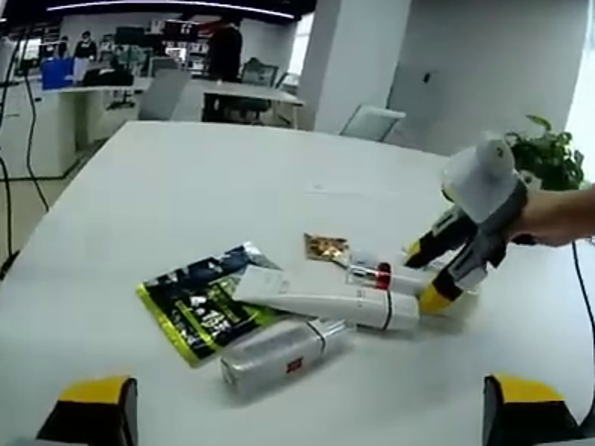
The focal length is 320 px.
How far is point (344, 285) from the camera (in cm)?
33.4
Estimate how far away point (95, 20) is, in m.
4.171
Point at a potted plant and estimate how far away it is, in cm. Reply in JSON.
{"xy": [549, 163], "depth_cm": 80.7}
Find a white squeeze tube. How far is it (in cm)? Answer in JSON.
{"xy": [357, 305], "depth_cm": 30.5}
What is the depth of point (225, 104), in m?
3.200
